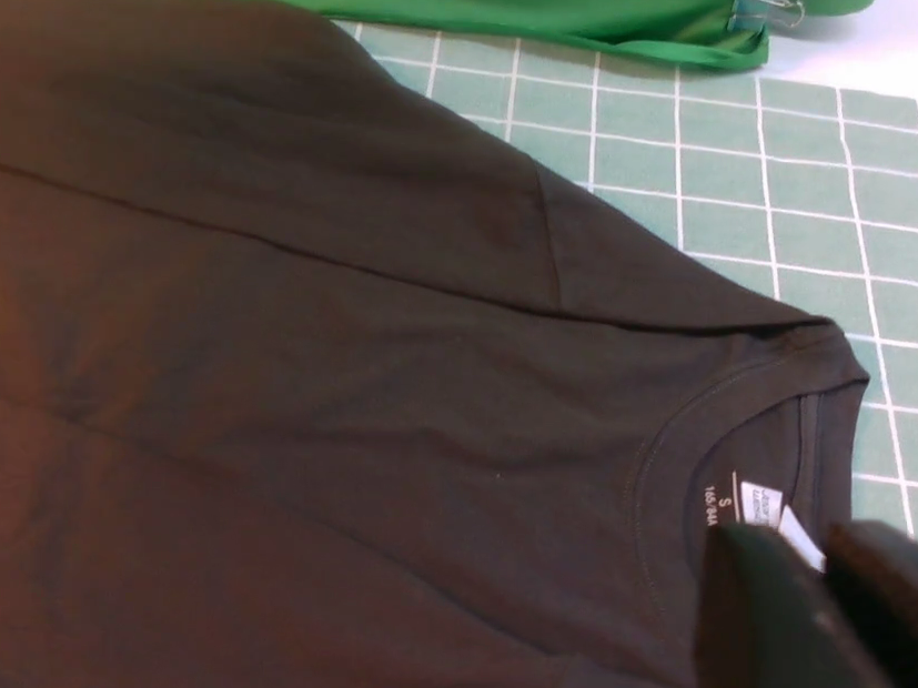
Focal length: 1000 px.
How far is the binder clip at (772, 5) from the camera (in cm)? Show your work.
Actual size ≈ 4.2 cm
Opposite edges: (733, 5), (803, 5)
Apparent size = 803 - 733 = 70 px
Distance = focal length * actual size / apparent size = 1000 * 4.2 / 70 = 60.0 cm
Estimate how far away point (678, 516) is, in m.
0.434
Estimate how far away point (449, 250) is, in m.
0.509
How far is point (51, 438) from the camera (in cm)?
43.4
